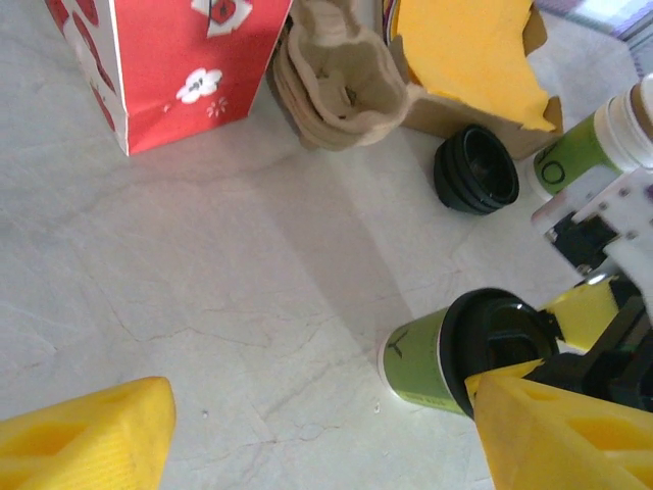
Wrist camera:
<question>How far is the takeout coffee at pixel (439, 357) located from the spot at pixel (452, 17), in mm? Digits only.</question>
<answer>397</answer>
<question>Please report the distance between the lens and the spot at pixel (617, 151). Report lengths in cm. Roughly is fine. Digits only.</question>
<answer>39</answer>
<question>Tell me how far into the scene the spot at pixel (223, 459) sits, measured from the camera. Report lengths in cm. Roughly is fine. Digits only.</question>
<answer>27</answer>
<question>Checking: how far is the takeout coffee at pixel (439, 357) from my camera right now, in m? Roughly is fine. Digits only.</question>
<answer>0.24</answer>
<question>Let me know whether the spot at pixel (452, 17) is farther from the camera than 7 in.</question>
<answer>yes</answer>
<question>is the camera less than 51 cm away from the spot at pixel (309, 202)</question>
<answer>yes</answer>
